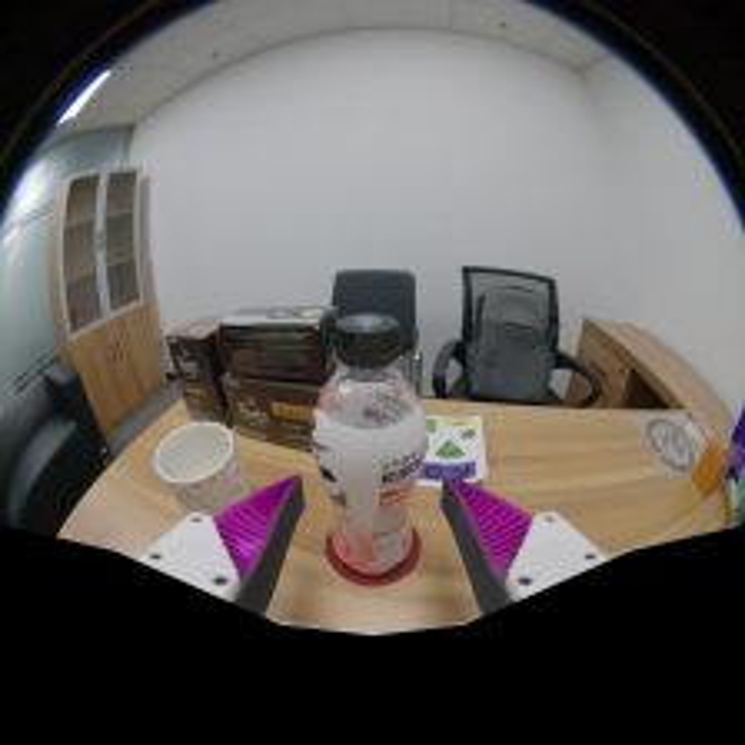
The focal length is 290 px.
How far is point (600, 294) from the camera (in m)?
1.250
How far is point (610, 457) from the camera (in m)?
0.304
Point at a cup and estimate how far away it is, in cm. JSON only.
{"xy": [204, 447], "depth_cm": 27.0}
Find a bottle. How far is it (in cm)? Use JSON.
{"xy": [367, 420], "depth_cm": 13.4}
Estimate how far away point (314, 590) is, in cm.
19.3
